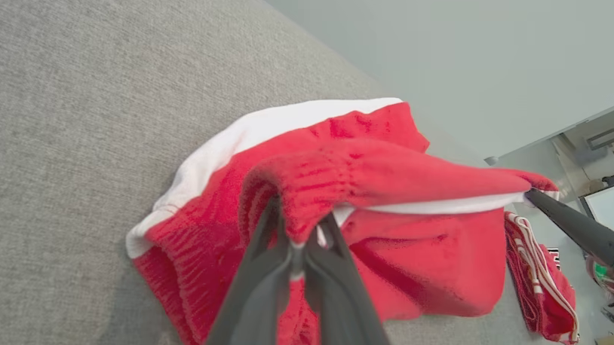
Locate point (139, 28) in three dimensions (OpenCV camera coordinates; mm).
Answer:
(-96, -84, 206)

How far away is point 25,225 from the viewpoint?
12.8cm

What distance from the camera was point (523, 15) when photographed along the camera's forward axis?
0.751 meters

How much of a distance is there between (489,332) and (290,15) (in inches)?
24.51

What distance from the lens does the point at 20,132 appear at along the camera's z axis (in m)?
0.139

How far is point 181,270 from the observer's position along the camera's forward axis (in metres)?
0.150

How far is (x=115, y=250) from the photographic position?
0.146 m

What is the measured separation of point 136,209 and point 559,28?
92.7 cm

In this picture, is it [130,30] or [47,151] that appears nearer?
[47,151]

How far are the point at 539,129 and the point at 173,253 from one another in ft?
3.991

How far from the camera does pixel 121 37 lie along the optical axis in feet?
0.634

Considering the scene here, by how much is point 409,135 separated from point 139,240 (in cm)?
25.9

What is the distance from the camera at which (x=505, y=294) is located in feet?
1.344

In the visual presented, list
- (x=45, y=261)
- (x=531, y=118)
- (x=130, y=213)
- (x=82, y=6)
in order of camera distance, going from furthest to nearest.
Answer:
1. (x=531, y=118)
2. (x=82, y=6)
3. (x=130, y=213)
4. (x=45, y=261)

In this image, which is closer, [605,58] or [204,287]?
[204,287]

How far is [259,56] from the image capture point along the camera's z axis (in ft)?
0.908

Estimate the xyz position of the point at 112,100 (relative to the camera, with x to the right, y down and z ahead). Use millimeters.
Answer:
(-95, -36, 174)
